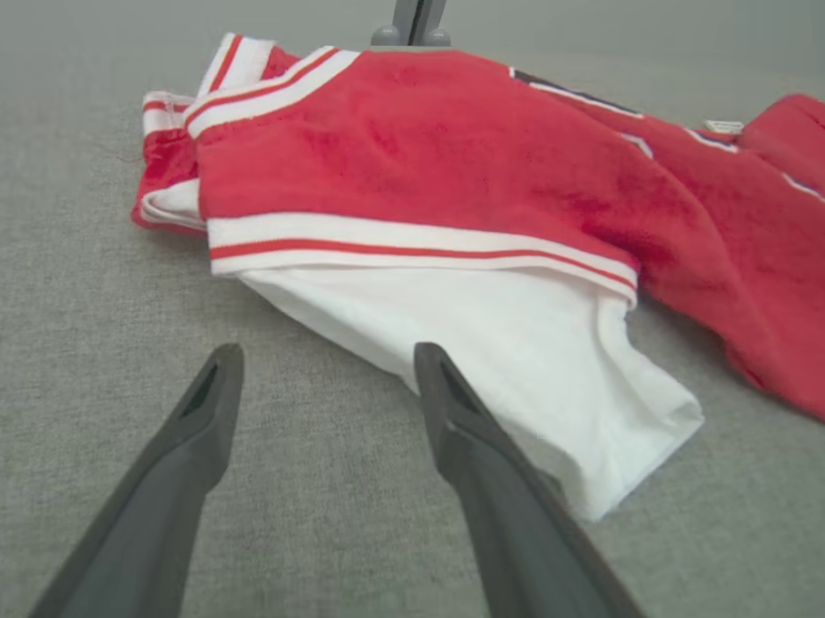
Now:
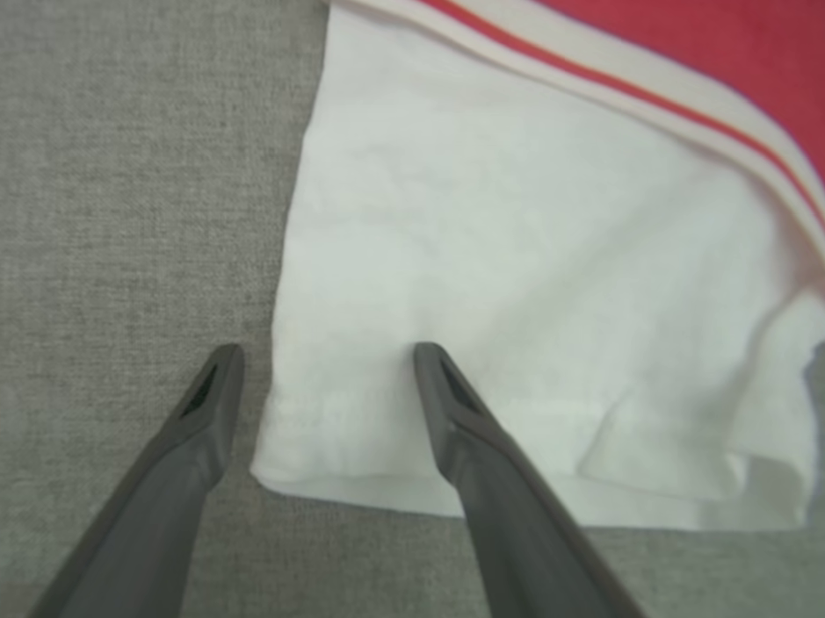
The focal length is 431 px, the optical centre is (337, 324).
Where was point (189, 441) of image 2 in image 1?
on the gripper
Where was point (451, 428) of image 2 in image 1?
on the gripper
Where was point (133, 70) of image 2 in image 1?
out of view
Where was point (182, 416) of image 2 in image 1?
on the gripper
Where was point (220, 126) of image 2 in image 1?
out of view
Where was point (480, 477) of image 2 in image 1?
on the gripper
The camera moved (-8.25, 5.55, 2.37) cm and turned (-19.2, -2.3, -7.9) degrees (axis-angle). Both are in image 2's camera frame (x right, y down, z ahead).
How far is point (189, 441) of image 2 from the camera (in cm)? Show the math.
Same point in image 1: it moves with the camera, so can't triangulate
Depth: about 7.6 cm
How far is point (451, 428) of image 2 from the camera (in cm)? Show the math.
Same point in image 1: it moves with the camera, so can't triangulate
Depth: about 8.1 cm
